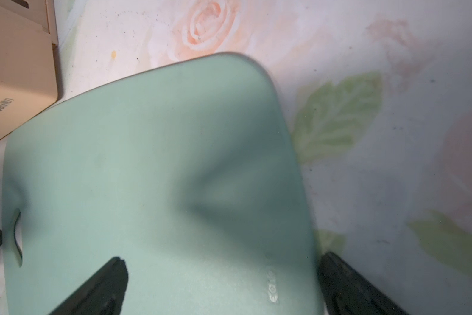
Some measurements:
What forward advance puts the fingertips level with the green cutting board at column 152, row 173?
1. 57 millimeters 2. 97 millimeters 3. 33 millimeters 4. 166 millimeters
1.
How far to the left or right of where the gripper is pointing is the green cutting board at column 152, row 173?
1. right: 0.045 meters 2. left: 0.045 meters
2.
